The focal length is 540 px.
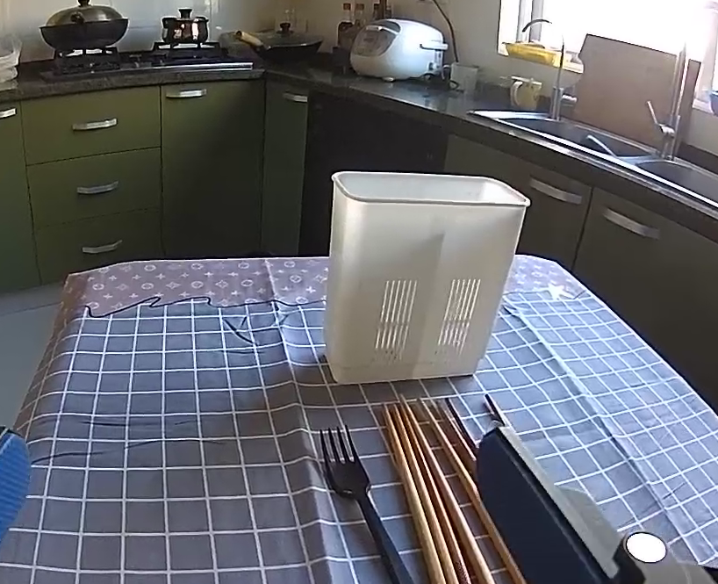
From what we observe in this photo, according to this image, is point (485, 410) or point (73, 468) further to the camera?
point (485, 410)

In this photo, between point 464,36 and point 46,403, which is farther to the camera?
point 464,36

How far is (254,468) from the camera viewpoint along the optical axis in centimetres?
34.0

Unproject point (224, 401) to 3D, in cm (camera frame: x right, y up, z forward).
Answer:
(-10.1, -8.4, 39.5)

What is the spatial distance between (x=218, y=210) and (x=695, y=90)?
167.7cm

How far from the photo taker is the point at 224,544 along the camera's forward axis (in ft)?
0.925

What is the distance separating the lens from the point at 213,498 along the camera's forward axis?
12.27 inches

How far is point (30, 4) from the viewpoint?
158.2 centimetres

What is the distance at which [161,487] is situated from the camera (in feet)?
1.021

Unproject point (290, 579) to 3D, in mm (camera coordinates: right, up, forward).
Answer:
(-32, -160, 269)

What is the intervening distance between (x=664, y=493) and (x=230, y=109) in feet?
5.882

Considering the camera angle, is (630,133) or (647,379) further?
(630,133)

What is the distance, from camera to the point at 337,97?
5.052ft

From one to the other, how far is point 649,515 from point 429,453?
178 millimetres

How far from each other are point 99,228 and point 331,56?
1.152 meters

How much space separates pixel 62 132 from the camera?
146.8cm

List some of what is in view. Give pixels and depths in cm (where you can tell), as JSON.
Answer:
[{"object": "sink", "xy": [607, 147]}, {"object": "white slotted utensil holder", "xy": [423, 278], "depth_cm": 39.6}, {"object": "blue checked tablecloth", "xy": [186, 552], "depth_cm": 27.2}, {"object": "stove", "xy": [125, 61], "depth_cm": 170.4}, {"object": "black plastic fork", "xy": [375, 526], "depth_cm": 30.7}]

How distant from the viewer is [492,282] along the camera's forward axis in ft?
1.362
